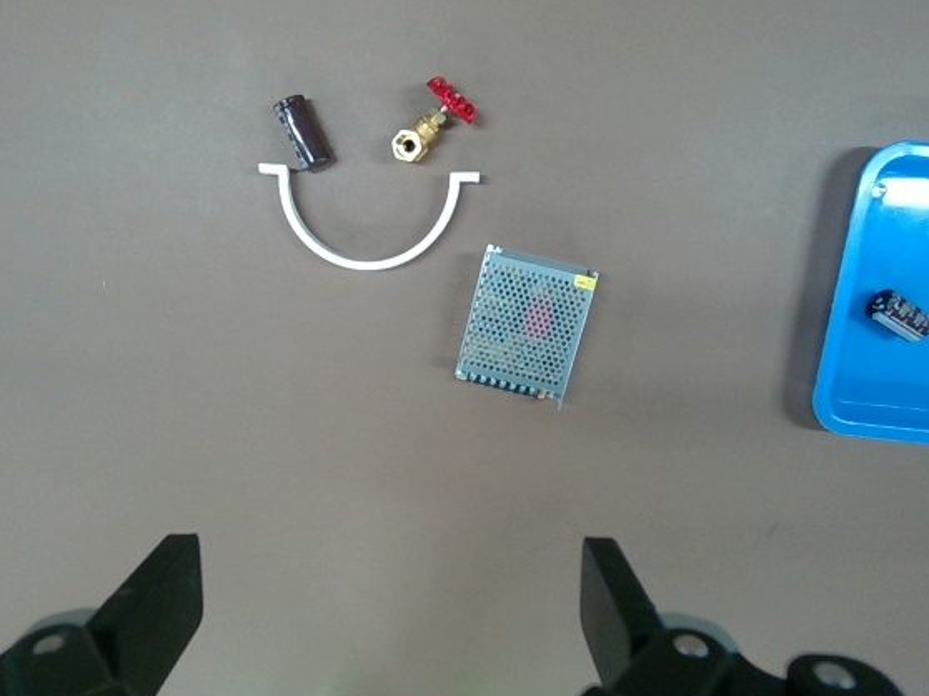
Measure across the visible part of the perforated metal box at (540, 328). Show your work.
Real span ~ 10.0 cm
Opposite edges: (471, 311), (580, 338)
Apparent span = sqrt((580 - 471)**2 + (338 - 311)**2) = 112 px
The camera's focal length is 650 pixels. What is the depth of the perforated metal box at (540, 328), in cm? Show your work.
Depth = focal length * real span / apparent span = 650 * 10.0 / 112 = 58.0 cm
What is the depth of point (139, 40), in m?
0.583
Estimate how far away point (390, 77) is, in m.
0.580
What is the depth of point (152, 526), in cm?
67.1
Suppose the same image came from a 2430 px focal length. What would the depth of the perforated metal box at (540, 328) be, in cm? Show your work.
Depth = focal length * real span / apparent span = 2430 * 10.0 / 112 = 217.0 cm
